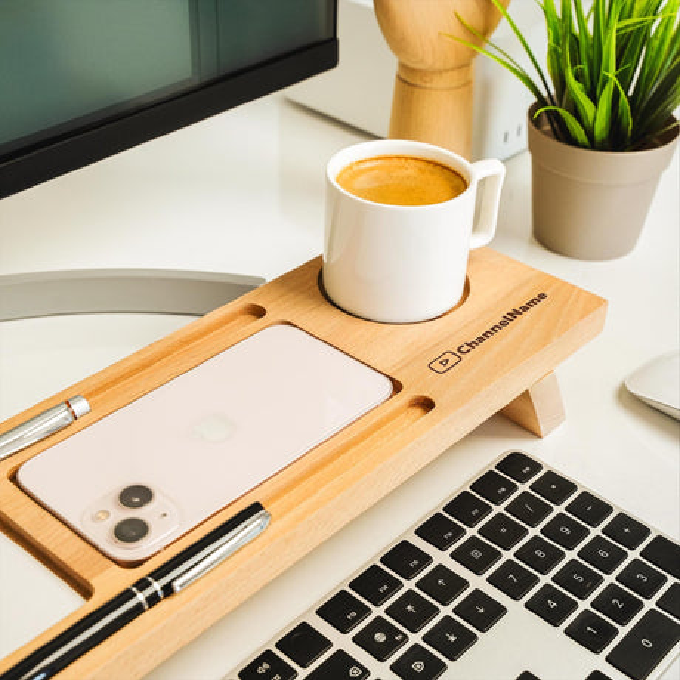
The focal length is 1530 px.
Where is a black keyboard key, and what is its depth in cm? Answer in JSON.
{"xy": [380, 639], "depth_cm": 55.7}
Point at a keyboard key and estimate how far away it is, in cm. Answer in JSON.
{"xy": [303, 645], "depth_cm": 55.6}
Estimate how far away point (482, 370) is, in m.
0.608
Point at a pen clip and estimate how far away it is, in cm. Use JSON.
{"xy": [223, 549], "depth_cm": 52.6}
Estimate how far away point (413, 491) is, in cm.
62.9
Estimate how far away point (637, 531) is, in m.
0.609
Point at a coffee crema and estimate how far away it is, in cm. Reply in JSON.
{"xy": [401, 181], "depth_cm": 63.9}
